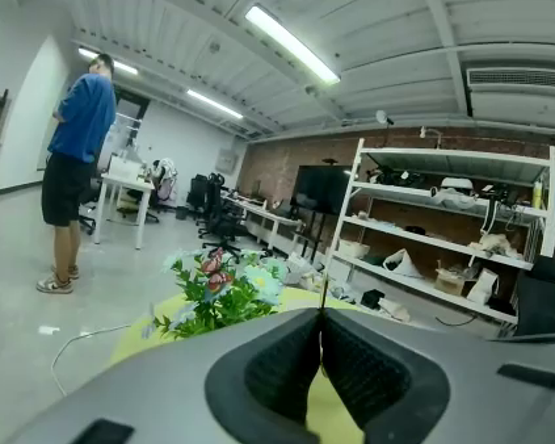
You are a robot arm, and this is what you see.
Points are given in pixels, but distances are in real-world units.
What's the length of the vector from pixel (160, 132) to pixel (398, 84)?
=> Approximately 6.01 meters.
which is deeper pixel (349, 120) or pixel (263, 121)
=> Pixel (263, 121).
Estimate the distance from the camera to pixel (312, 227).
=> Approximately 3.45 meters.
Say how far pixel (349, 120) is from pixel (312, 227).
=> Approximately 2.21 meters.
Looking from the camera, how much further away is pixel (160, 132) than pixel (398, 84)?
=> Approximately 3.10 meters.
